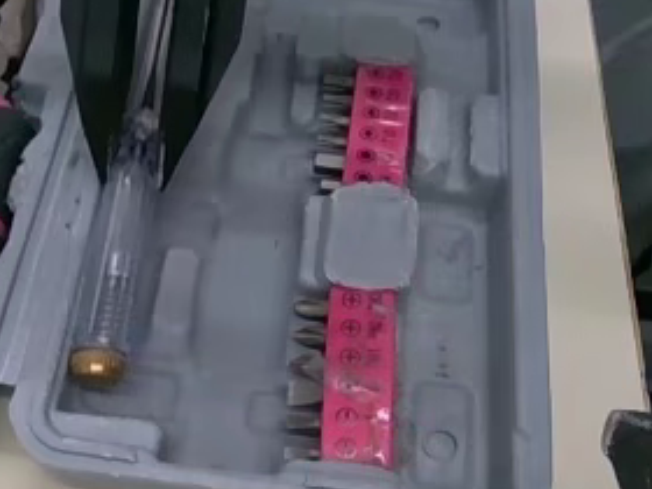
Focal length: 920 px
Relative to the camera, the surface at (x=387, y=108) sits at a depth of 26.0 centimeters.
The distance from the camera to the surface at (x=539, y=208) is 24.0 centimeters.
Looking through the camera, the surface at (x=31, y=3) is about 27.8 centimeters away.
Along the camera's viewing axis, the surface at (x=201, y=429) is 21.1 centimeters out.
Measured from the camera, the surface at (x=457, y=438) is 21.8 centimeters away.
In this image, the depth of the surface at (x=19, y=236) is roughly 22.1 centimeters.
